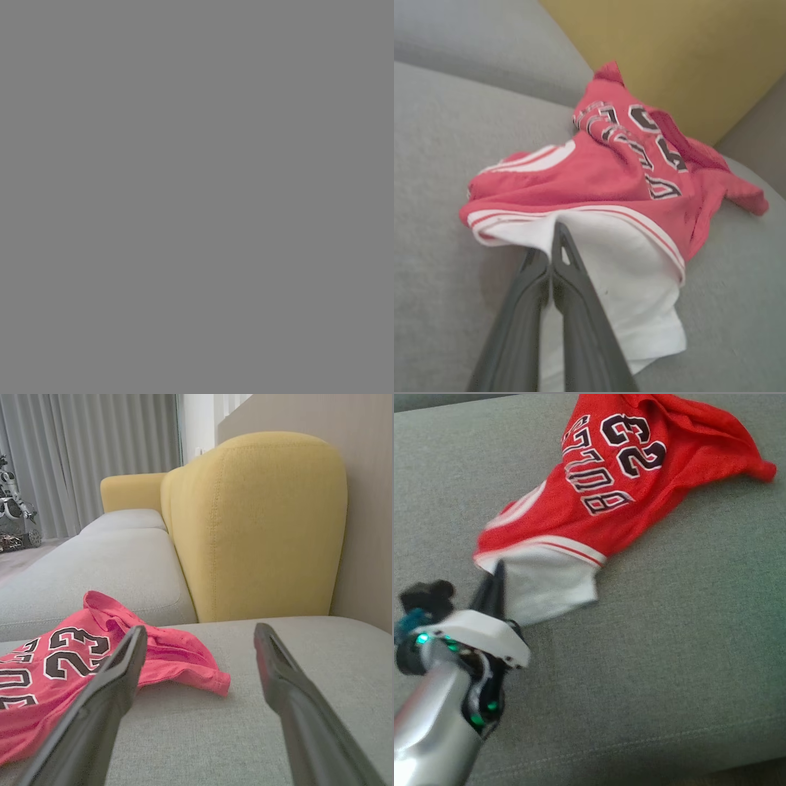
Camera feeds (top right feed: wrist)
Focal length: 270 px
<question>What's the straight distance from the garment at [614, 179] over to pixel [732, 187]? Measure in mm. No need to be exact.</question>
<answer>roughly 219mm</answer>
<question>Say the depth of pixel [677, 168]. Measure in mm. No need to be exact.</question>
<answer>roughly 271mm</answer>
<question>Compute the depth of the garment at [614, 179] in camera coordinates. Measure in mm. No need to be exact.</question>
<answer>roughly 193mm</answer>
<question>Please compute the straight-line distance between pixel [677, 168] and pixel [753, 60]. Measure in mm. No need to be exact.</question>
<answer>roughly 477mm</answer>
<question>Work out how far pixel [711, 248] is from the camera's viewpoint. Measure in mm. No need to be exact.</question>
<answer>roughly 274mm</answer>
